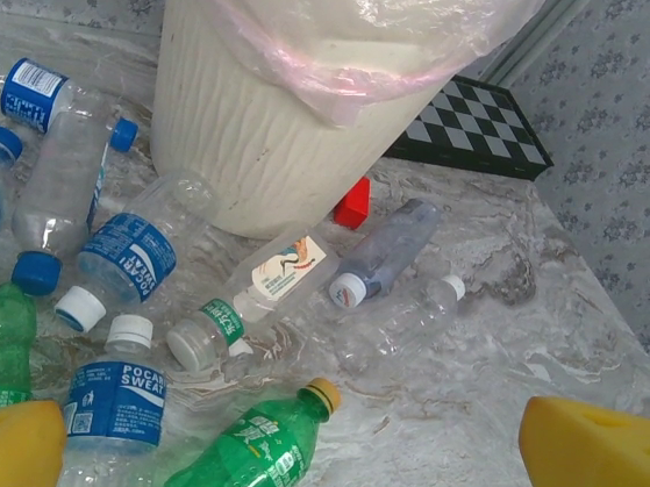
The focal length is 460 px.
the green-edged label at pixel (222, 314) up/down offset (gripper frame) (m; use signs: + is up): -0.12
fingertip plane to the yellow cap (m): 0.21
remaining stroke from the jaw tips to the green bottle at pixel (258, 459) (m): 0.14
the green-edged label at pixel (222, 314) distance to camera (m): 0.36
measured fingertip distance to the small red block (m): 0.43
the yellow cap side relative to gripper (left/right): right
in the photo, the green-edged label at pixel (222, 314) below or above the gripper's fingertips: above
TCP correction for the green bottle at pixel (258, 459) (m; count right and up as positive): -0.02, -0.18
